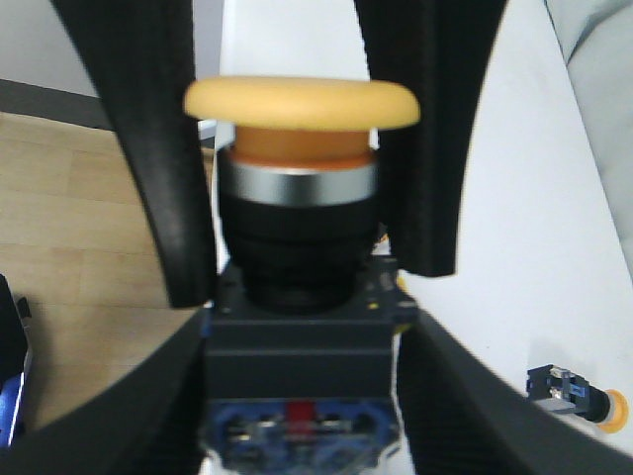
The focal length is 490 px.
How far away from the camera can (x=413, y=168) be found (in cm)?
8.5

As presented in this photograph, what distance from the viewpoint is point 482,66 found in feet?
0.252

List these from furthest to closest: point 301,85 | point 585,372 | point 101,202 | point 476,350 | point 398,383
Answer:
point 101,202
point 585,372
point 476,350
point 398,383
point 301,85

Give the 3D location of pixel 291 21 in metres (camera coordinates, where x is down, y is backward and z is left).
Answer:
(-0.214, -0.512, 0.023)

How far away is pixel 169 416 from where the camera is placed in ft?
0.239

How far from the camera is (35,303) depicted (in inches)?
39.96

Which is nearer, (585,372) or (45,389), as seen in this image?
(585,372)

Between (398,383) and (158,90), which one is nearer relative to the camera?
(158,90)

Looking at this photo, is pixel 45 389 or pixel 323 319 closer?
pixel 323 319

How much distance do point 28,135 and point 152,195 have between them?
126.0 centimetres

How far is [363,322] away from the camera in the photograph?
8.3 centimetres

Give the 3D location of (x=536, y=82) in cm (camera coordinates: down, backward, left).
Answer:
(-18.4, -63.2, -28.8)

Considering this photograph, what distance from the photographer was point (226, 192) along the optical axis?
3.18 inches

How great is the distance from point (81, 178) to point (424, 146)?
3.980 ft

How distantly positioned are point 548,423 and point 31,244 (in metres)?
1.172

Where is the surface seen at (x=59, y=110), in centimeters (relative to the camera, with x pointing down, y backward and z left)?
(-26.6, -113.1, 58.3)

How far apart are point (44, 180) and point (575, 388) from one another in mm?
1112

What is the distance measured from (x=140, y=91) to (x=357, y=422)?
0.213 feet

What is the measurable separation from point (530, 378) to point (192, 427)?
1.421 ft

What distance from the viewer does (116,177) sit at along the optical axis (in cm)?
118.6

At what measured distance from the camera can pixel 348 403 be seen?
85mm

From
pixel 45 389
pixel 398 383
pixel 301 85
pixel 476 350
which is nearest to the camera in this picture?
pixel 301 85

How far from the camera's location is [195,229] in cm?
7.7
